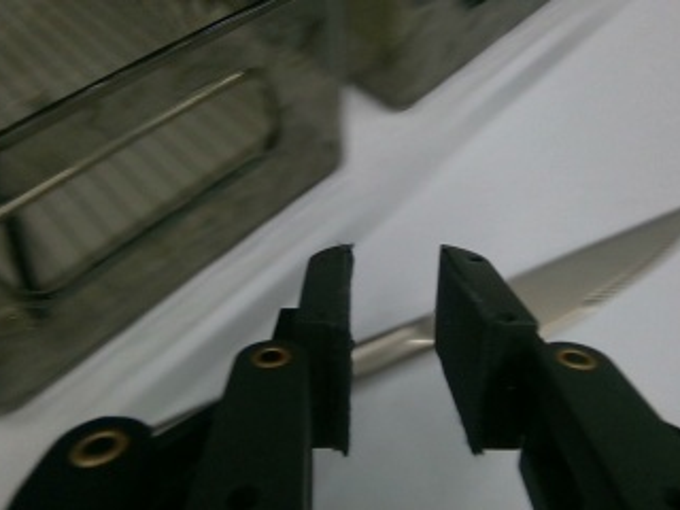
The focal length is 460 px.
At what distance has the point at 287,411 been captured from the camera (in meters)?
0.06

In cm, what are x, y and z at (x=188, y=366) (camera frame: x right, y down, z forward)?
(-4.9, 3.6, 15.1)

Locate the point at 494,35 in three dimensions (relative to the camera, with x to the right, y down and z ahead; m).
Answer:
(0.075, -0.107, 0.220)

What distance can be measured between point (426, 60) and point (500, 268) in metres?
0.09

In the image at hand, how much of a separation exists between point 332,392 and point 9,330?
95 millimetres

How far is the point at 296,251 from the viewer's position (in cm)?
17.1

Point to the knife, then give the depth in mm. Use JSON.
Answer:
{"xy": [585, 277], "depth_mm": 158}

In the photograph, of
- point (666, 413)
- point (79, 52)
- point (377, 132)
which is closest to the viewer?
point (666, 413)

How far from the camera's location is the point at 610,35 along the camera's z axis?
0.23 m

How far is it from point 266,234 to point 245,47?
0.07 m

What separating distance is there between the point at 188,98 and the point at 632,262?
0.507ft

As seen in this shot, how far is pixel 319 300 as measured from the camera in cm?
8.4

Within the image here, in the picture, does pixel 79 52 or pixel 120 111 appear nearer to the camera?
pixel 120 111

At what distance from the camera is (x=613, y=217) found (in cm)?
17.0

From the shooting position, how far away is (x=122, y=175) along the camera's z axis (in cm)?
19.3

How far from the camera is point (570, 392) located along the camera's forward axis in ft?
0.20

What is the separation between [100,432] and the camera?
6.1cm

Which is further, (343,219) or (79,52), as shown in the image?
(79,52)
